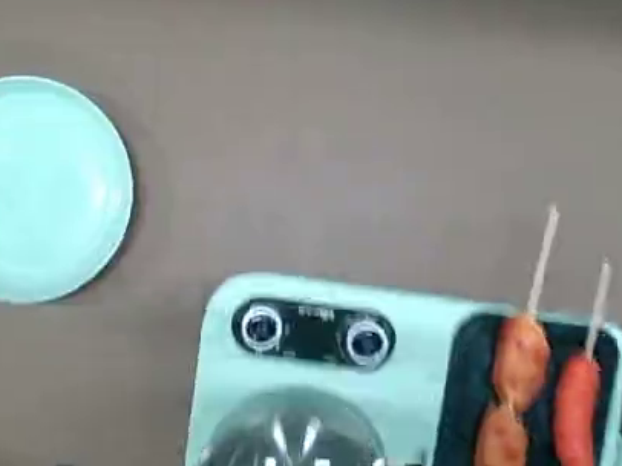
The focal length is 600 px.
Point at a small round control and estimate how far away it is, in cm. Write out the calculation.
Location: (262, 327)
Opposite edges: (261, 305), (261, 351)
Apparent size = 351 − 305 = 46 px
Physical size ≈ 3.7 cm
Distance from the camera = focal length × physical size / apparent size = 600 × 3.7 / 46 = 48.3 cm
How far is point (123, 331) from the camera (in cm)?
54.6
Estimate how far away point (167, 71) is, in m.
0.532
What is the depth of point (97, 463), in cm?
55.4
